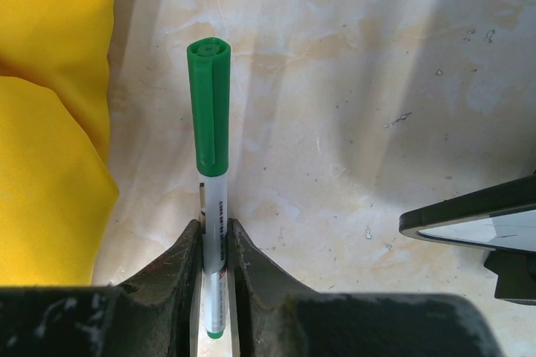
From the fingertips, the distance to the marker at (208,51) comes to 8 centimeters.
